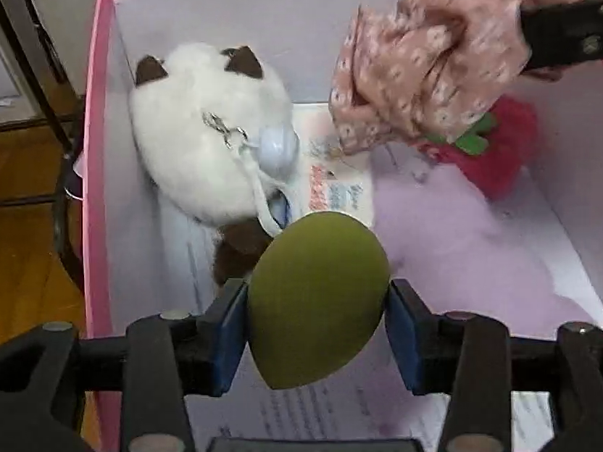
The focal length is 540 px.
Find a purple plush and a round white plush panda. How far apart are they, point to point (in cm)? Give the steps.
Purple plush: at (443, 239), depth ≈ 22.0 cm
Round white plush panda: at (198, 82), depth ≈ 22.5 cm
Gap in the image plane ≈ 12.2 cm
Depth gap = 22.5 - 22.0 = 0.5 cm
Total distance = √(gap in the image plane² + depth gap²) = √(12.2² + 0.5²) = 12.2 cm
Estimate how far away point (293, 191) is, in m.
0.25
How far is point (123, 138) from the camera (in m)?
0.21
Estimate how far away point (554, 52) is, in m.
0.14
